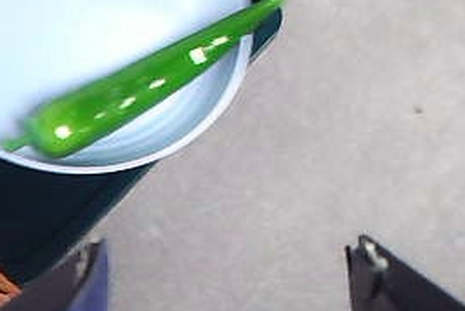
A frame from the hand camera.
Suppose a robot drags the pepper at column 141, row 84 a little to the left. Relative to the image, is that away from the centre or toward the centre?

Away from the centre

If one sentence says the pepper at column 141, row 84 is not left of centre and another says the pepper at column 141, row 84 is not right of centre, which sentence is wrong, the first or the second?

The first

